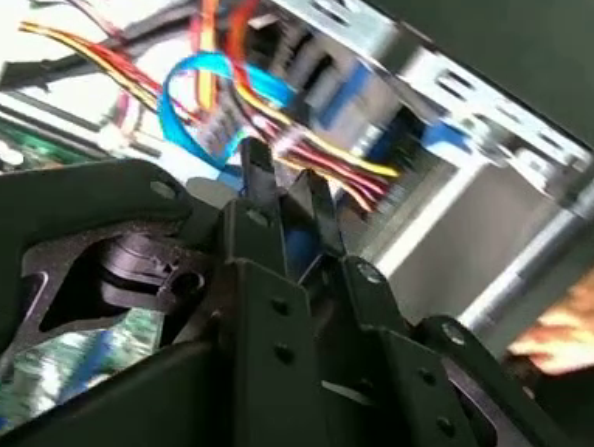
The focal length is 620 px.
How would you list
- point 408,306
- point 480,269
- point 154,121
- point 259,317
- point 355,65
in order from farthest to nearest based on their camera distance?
point 154,121
point 408,306
point 480,269
point 355,65
point 259,317

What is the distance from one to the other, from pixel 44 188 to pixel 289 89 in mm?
171

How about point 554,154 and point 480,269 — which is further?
point 480,269

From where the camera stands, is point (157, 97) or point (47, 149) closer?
point (157, 97)

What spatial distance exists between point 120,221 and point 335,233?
5.7 centimetres

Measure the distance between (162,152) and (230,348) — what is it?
0.284 m

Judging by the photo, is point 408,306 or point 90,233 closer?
point 90,233

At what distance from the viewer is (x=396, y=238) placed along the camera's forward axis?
0.241 metres

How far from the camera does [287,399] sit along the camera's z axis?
75 mm

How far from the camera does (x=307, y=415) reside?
0.245 feet

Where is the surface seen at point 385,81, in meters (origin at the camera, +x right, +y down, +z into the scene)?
(0.031, -0.051, 0.224)

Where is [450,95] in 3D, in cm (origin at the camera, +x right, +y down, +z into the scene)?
(4.6, -3.8, 18.9)

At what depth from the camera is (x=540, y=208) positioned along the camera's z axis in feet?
0.827

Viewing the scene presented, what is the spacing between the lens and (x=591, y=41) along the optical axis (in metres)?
0.186

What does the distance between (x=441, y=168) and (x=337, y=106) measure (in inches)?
1.83

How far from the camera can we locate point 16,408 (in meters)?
0.426

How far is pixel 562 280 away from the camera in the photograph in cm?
24.7

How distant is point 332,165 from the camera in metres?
0.205

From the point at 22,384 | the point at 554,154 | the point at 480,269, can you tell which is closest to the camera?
the point at 554,154

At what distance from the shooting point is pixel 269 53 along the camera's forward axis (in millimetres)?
301

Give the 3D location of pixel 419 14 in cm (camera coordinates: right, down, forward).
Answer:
(3.2, -5.5, 16.6)

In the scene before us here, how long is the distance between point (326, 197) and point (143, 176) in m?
0.055

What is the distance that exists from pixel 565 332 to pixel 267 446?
0.477 meters
